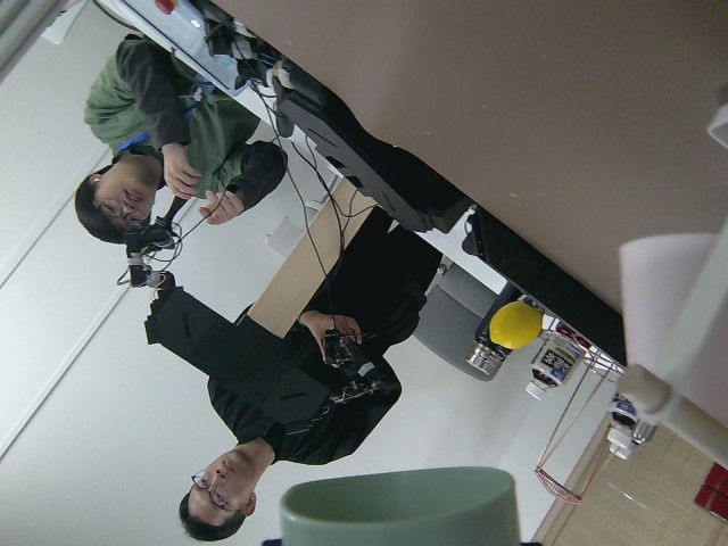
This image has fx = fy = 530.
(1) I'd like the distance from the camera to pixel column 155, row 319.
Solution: roughly 44.0 in
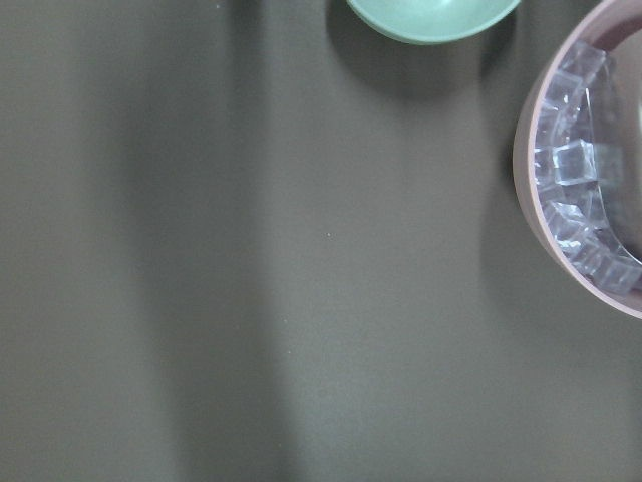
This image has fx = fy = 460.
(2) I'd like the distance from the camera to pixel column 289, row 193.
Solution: roughly 13.5 in
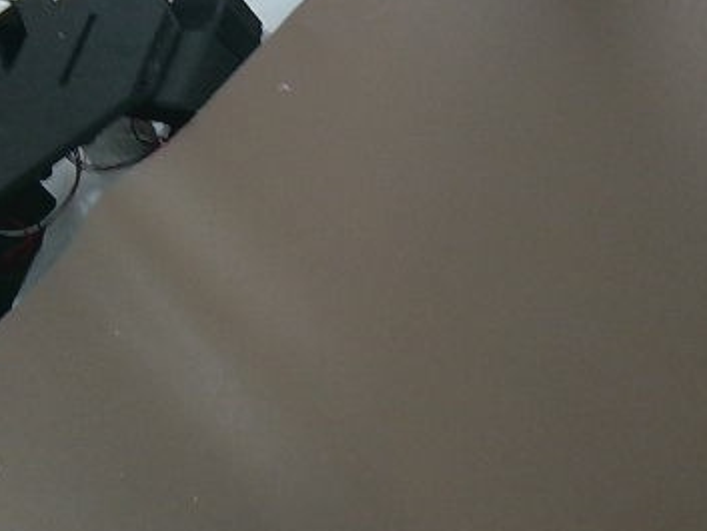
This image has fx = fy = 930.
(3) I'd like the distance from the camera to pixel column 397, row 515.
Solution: roughly 16.6 in
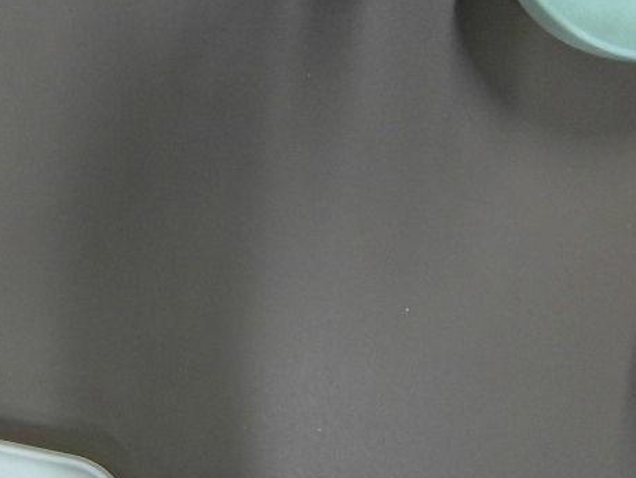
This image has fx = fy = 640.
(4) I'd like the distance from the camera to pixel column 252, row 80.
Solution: roughly 12.0 in
